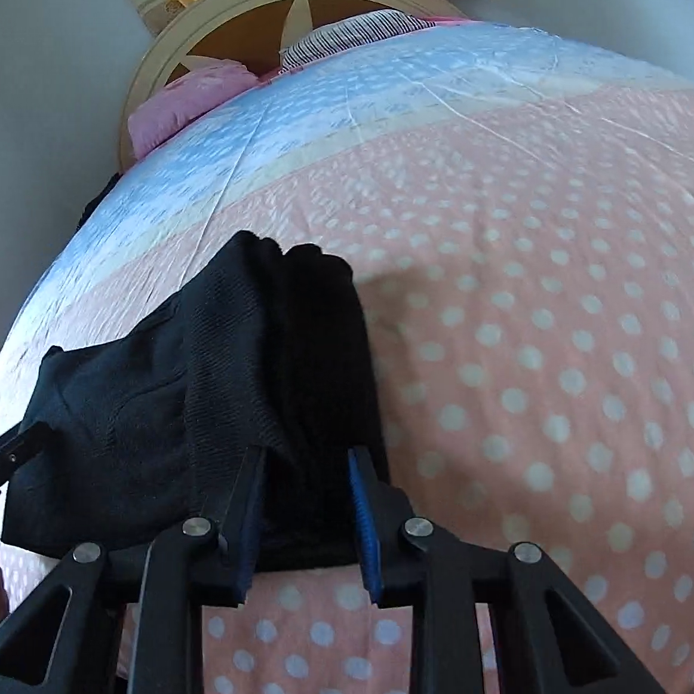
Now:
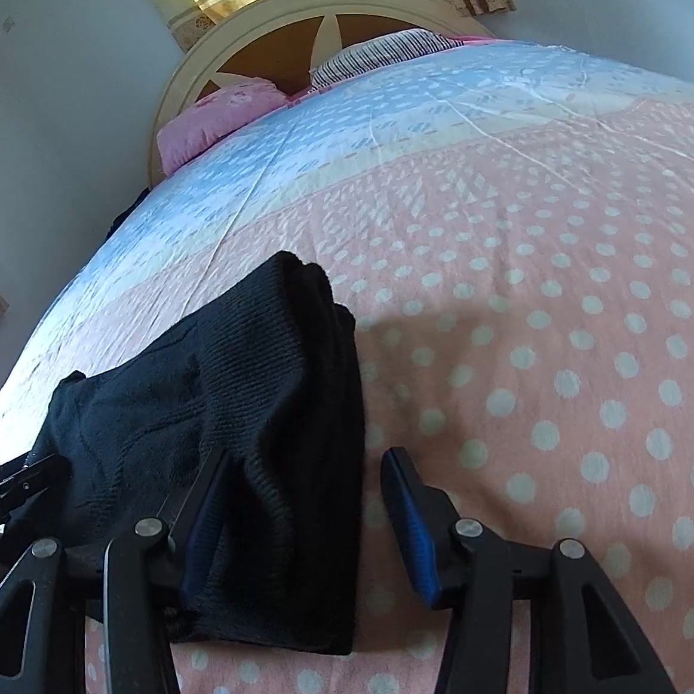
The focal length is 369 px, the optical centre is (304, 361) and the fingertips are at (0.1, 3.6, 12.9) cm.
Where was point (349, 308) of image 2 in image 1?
[346, 265]
